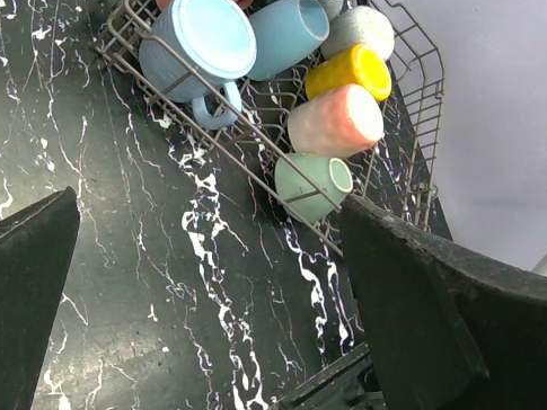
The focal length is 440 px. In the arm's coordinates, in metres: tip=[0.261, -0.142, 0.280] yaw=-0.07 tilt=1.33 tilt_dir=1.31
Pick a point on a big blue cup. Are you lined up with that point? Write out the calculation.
Big blue cup: pixel (203, 26)
Spot straight below the gripper: (5, 268)
Offset right in the image ≈ 0.115 m
Offset up in the image ≈ 0.225 m
Image right, in the arm's axes = (cos(yaw), sin(yaw)) = (cos(-0.07), sin(-0.07)) = (0.998, -0.070)
Image up, in the arm's axes = (-sin(yaw), cos(yaw)) = (0.070, 0.998)
Move = offset right × image right + offset up × image up = 0.115 × (0.998, -0.070) + 0.225 × (0.070, 0.998) = (0.131, 0.216) m
New position = tip + move = (0.261, -0.142) + (0.131, 0.216) = (0.392, 0.074) m
Length of the move = √(0.131² + 0.216²) = 0.253 m
Lined up (within 0.02 m)? 0.253 ≥ 0.02, so no
